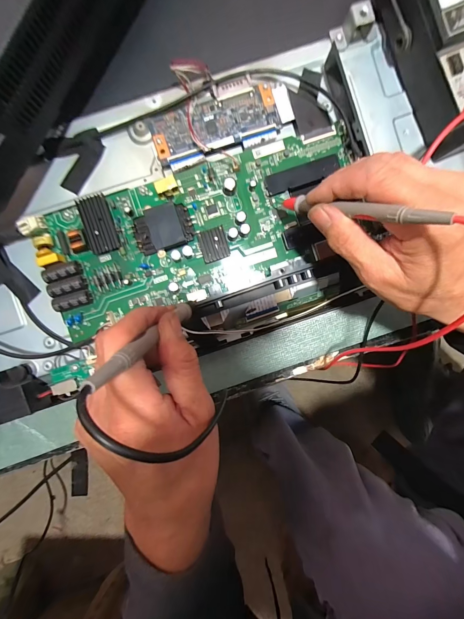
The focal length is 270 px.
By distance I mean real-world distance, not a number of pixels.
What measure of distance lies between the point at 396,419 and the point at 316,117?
1.961 feet

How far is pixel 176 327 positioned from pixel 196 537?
0.428 ft

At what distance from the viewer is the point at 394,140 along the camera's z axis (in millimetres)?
270

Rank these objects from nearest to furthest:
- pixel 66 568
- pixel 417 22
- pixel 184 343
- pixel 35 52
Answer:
1. pixel 184 343
2. pixel 35 52
3. pixel 417 22
4. pixel 66 568

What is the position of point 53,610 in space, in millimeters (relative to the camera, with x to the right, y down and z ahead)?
(-364, 612, 556)

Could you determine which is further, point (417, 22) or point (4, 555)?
point (4, 555)

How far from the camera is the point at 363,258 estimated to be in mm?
181

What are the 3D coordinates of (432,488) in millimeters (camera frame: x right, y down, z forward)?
(262, 234, 357)

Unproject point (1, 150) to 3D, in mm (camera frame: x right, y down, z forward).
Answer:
(-177, -122, 210)

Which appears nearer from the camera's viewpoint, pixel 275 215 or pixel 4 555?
pixel 275 215

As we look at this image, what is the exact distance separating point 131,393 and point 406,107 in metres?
0.350

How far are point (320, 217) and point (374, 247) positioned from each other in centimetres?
4.0

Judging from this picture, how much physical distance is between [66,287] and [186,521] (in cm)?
20.6

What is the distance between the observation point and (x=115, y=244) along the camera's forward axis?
25.4cm

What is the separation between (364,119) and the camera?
0.267m

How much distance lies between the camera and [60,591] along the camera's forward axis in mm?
566

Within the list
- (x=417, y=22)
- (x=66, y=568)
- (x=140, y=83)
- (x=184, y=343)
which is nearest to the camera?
(x=184, y=343)

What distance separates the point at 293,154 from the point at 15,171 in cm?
24.5

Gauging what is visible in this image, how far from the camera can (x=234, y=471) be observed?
0.602 m

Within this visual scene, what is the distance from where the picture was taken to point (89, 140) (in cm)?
26.1

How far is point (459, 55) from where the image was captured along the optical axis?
0.732ft

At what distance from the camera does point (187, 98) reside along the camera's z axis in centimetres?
25.8

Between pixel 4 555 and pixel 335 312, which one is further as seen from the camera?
pixel 4 555
